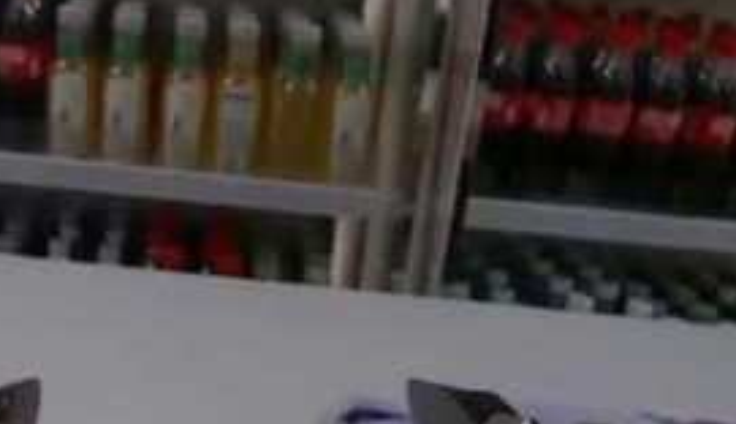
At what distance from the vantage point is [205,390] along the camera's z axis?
483 mm

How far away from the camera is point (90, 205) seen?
135.0cm

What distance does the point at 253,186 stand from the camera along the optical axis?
1.137 m

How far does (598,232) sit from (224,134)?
502 mm

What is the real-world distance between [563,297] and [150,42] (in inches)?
25.93

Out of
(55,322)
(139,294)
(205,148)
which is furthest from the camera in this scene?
(205,148)

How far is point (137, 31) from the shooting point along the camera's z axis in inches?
43.05

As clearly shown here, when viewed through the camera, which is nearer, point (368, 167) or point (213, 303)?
point (213, 303)

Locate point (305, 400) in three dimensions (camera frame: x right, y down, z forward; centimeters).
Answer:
(-3.6, 10.2, 49.2)

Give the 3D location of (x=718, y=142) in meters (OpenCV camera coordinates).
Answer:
(0.439, -0.091, 1.273)

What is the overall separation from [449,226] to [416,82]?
176 mm

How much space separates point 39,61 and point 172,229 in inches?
12.16

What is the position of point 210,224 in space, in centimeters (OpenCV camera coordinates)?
(-23.1, 1.8, 129.1)

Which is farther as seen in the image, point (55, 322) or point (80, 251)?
point (80, 251)

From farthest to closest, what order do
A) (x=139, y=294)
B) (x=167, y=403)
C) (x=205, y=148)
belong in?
1. (x=205, y=148)
2. (x=139, y=294)
3. (x=167, y=403)

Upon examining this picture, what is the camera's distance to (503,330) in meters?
0.631

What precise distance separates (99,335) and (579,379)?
0.292m

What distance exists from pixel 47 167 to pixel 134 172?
11.1 centimetres

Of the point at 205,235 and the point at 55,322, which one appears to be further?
the point at 205,235

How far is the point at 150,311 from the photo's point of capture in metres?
0.559

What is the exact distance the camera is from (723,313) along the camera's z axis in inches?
55.34

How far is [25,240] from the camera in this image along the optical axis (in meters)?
1.212

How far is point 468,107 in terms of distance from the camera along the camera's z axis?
3.481ft
